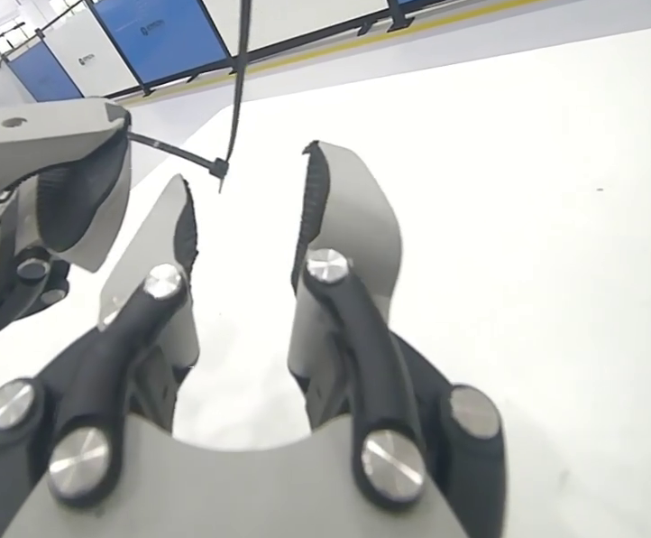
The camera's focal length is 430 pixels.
Is it pixel 70,51 or pixel 93,8 that's farther from the camera?
Pixel 70,51

Nearer to camera: pixel 255,430, or pixel 630,38?
Pixel 255,430

Where along the depth axis is pixel 28,50, counting from the camera? No need to be exact.
Approximately 12 ft

